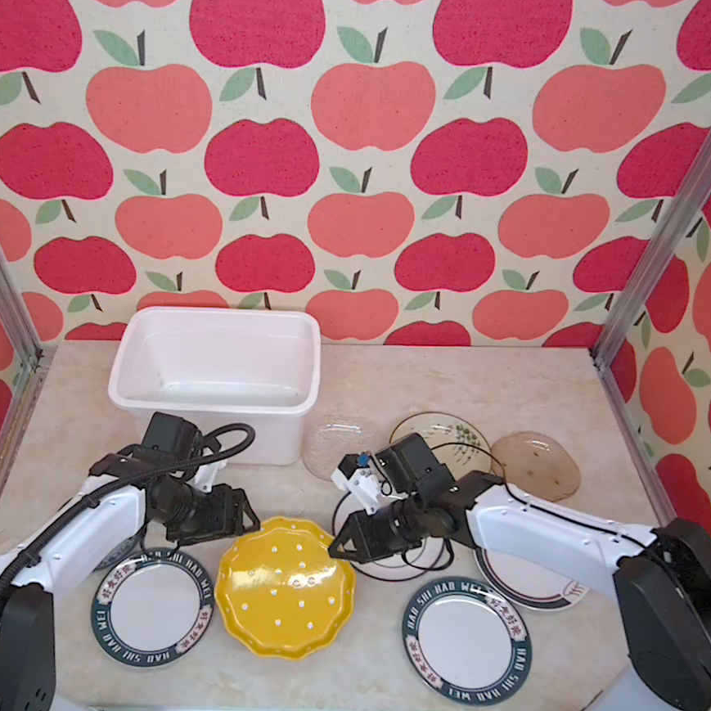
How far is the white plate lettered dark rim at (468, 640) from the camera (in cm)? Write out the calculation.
Edge pixels: (426, 682), (511, 597)
Actual size ≈ 18.0 cm
Size in the image = √((511 - 426)² + (682 - 597)²) = 120 px
Focal length ≈ 600 px
Depth = focal length × actual size / size in the image = 600 × 18.0 / 120 = 90.0 cm
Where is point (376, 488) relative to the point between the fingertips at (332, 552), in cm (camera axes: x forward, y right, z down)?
-4.9, 5.7, -10.1
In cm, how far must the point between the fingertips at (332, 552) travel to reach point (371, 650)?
14.8
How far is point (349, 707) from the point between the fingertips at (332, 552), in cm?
20.4
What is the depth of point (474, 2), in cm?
81.9
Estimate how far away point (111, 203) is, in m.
1.02
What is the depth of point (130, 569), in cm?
91.7
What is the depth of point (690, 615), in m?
0.47
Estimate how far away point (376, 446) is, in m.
1.07
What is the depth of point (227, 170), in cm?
98.9
